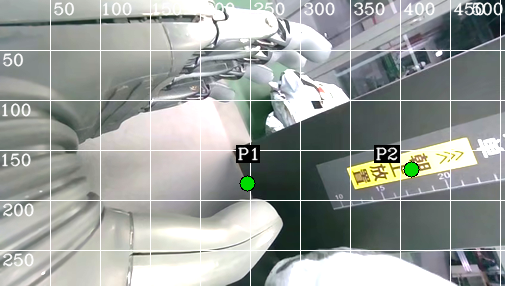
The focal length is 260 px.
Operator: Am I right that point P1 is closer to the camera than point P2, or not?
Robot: no
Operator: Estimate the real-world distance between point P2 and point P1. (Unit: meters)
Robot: around 0.181 m
